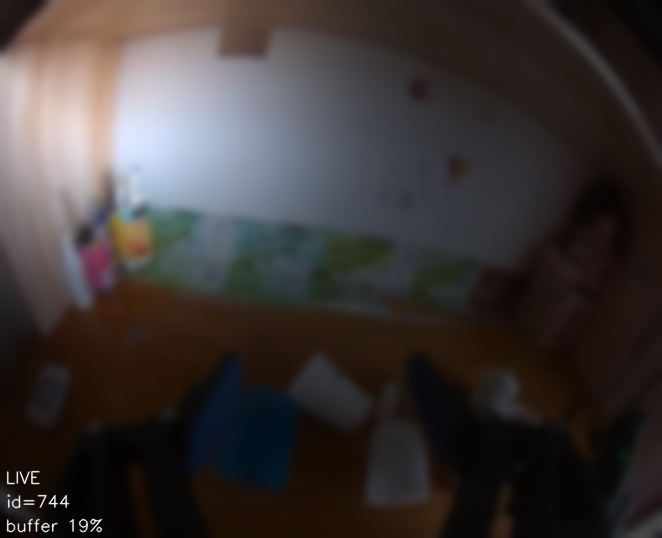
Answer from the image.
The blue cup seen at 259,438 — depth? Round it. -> 21 cm
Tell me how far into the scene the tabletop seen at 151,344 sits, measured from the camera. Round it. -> 32 cm
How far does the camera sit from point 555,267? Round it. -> 46 cm
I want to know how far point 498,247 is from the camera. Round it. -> 52 cm
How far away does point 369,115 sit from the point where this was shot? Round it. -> 38 cm
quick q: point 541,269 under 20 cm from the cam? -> no
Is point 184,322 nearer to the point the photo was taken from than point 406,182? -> yes
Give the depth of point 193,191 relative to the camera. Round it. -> 44 cm
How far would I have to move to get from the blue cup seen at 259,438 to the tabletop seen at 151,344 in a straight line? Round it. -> 22 cm
